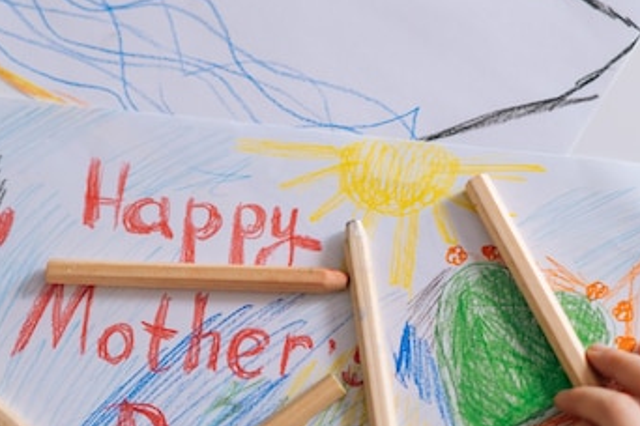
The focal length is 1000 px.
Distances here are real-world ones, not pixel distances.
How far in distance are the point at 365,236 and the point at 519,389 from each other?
4.8 inches

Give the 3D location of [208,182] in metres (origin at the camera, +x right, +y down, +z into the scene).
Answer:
(-0.06, -0.02, 0.58)

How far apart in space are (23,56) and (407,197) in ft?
0.79

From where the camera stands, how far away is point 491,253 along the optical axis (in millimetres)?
571

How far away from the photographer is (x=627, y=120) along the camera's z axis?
0.59 metres

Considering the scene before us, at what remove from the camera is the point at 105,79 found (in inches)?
23.4

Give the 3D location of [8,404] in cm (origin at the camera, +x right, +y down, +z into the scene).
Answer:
(-17, 10, 55)

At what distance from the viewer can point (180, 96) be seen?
0.59 m

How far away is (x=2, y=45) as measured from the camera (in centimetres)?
60

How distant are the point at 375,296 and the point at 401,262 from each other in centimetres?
3

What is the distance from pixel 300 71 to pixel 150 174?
0.11 metres

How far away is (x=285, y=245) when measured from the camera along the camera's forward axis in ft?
1.87

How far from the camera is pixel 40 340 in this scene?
0.56 m

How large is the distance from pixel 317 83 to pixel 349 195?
0.07 metres

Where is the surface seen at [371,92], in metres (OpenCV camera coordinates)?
(0.03, -0.07, 0.59)

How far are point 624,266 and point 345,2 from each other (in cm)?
23

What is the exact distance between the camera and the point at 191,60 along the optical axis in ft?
1.96

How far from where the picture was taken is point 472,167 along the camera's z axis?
577 mm
